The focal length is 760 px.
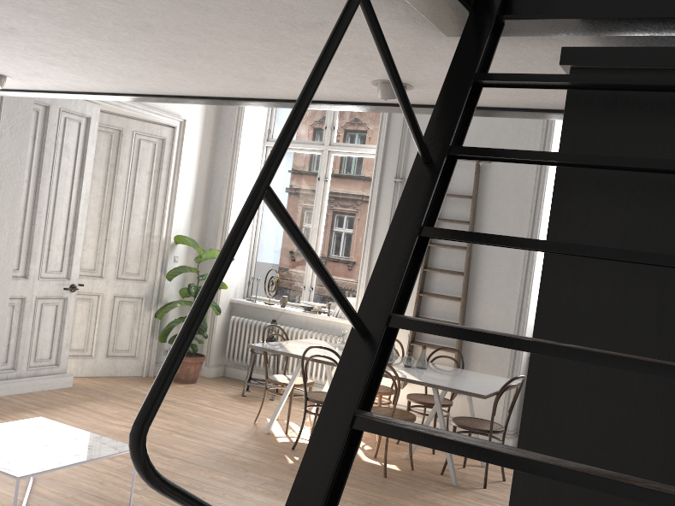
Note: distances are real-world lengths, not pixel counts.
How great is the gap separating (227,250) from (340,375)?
0.56m

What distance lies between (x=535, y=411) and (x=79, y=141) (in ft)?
20.9

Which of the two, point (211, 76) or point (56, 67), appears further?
point (56, 67)

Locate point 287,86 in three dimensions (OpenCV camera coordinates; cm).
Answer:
(-24, -78, 358)

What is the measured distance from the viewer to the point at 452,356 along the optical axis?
298 inches

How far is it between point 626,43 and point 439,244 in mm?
5481

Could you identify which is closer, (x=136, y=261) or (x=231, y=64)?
(x=231, y=64)

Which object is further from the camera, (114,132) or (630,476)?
(114,132)

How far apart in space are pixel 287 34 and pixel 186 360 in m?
6.23

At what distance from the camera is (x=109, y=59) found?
11.6ft

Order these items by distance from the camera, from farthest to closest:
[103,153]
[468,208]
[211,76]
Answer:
[103,153], [468,208], [211,76]

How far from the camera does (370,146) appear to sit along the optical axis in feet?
28.6

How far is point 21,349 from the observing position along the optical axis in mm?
7111

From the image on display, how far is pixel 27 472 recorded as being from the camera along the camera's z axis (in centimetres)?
391

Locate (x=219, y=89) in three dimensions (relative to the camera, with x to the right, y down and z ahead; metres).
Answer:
(-0.60, -0.83, 3.89)

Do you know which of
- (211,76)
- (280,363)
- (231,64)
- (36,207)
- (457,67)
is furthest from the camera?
(280,363)

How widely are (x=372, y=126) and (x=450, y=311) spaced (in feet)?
7.99

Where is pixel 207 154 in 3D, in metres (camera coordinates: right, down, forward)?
(-1.53, -1.17, 9.05)

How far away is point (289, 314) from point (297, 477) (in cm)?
727

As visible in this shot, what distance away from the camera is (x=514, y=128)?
291 inches

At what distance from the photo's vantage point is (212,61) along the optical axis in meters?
3.26

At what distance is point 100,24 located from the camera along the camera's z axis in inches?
114

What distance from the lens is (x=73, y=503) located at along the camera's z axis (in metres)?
4.60
